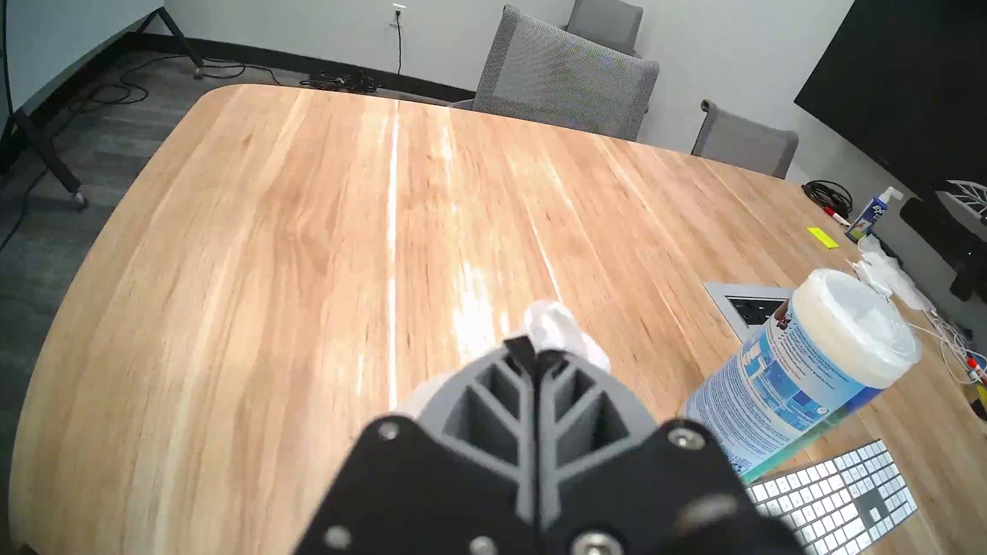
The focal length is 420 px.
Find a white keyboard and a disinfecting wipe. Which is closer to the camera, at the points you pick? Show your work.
White keyboard: pixel (839, 503), depth ≈ 39.2 cm
Disinfecting wipe: pixel (839, 344), depth ≈ 27.5 cm
Comparison: 27.5 < 39.2
Closer to the camera: disinfecting wipe
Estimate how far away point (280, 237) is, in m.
0.43
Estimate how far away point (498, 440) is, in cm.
8.6
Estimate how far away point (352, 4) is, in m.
2.17
